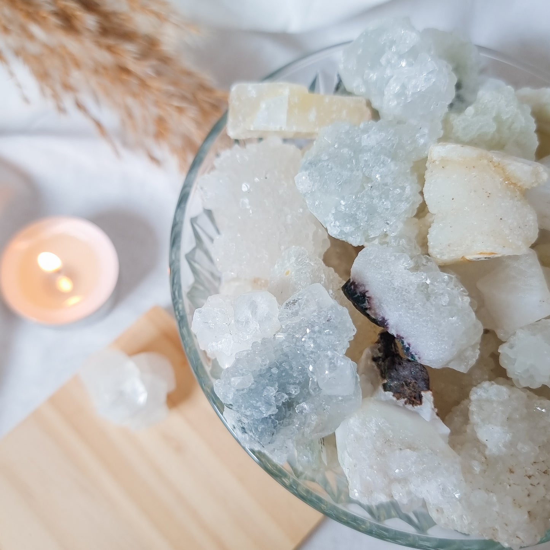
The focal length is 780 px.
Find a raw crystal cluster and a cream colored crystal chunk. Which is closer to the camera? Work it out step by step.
Raw crystal cluster: at (294, 377), depth ~ 20.6 cm
Cream colored crystal chunk: at (287, 111), depth ~ 23.8 cm
Compare the depths: 20.6 < 23.8
Closer: raw crystal cluster
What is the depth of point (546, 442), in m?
0.21
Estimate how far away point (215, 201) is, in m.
0.25
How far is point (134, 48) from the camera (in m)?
0.29
